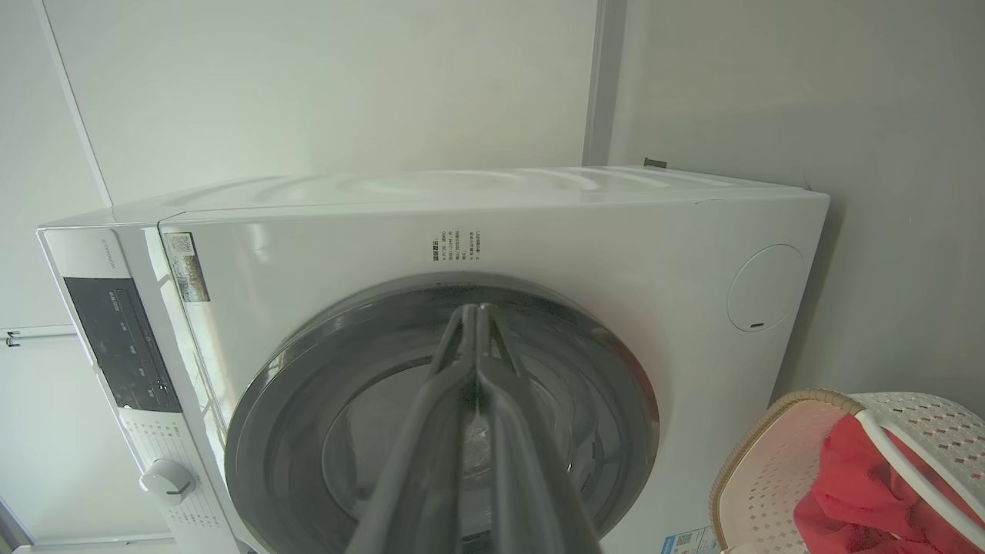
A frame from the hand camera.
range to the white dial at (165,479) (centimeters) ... 45.5
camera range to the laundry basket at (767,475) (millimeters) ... 433
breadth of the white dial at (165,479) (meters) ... 0.059
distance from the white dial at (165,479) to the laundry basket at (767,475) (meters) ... 0.737
